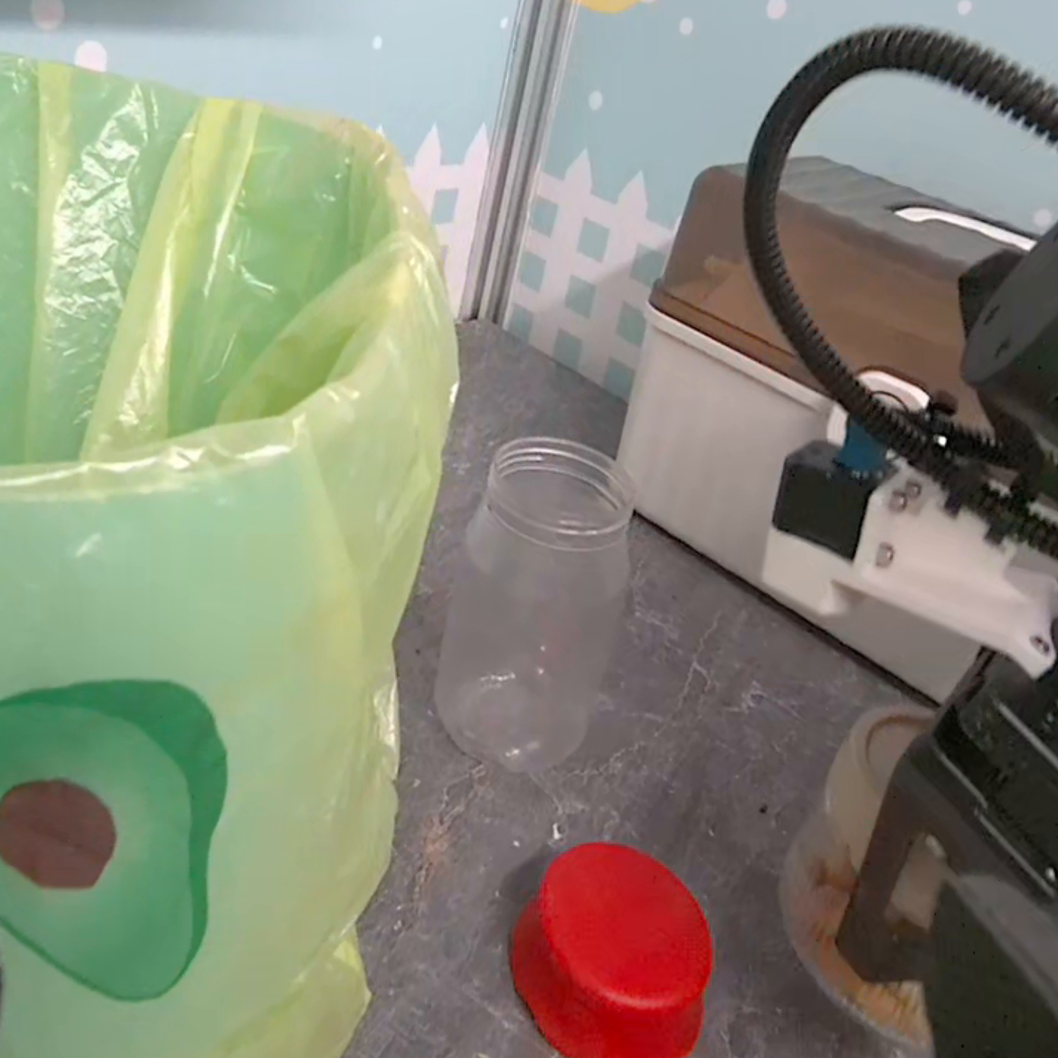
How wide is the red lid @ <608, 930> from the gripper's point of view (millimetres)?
65
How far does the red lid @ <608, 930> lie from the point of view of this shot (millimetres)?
351
